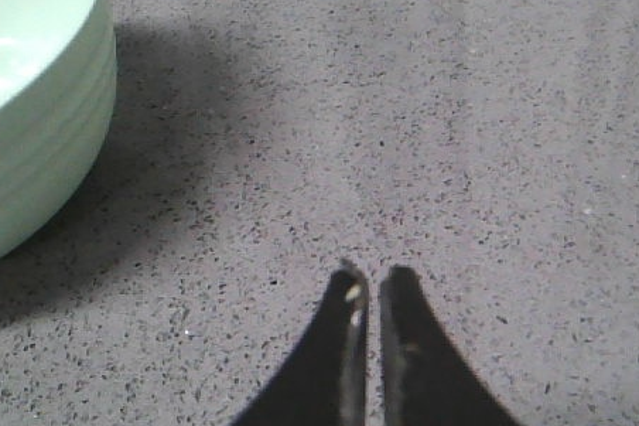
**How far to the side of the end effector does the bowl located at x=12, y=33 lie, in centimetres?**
left: 17.8

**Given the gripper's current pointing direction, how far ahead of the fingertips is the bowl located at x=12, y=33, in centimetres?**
25.3

